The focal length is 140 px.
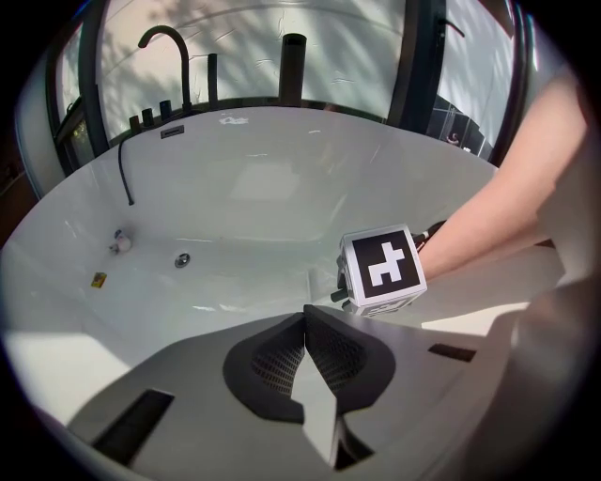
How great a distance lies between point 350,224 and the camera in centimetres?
44.3

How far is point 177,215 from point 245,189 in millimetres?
280

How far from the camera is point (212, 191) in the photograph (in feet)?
1.172

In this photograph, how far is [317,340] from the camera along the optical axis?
8.6 centimetres

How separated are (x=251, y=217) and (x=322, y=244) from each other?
253mm

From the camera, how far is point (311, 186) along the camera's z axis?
1.219 feet

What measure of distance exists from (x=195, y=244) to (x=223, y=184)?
0.859ft

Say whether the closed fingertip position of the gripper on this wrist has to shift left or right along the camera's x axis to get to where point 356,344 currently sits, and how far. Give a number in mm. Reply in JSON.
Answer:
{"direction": "right", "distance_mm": 18}

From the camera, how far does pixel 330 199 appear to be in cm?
39.9

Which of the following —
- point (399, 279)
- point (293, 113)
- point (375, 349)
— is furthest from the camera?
point (293, 113)

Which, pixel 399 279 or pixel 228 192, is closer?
pixel 399 279

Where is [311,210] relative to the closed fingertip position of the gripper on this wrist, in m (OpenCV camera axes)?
(0.016, -0.140, 0.307)

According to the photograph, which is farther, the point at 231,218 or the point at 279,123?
the point at 231,218

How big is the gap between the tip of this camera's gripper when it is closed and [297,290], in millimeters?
308

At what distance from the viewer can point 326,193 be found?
38.6cm

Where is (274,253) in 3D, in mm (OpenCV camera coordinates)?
(-96, 45, 464)

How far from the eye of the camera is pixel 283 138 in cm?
29.1

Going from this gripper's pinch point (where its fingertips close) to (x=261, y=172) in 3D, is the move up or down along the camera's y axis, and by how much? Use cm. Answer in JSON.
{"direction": "up", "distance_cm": 22.9}

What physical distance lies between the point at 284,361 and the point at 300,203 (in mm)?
375

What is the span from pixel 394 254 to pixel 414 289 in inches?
1.33

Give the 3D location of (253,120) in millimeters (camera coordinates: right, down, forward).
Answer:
(-115, -274, 258)

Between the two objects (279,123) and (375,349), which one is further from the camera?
(279,123)

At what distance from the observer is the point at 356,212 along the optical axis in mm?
421

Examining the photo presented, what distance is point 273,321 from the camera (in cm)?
8.5

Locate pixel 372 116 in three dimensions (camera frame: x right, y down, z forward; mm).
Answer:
(229, -409, 355)

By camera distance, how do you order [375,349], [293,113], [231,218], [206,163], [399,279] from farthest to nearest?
1. [231,218]
2. [206,163]
3. [293,113]
4. [399,279]
5. [375,349]

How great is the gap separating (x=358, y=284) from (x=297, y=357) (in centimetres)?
7.4
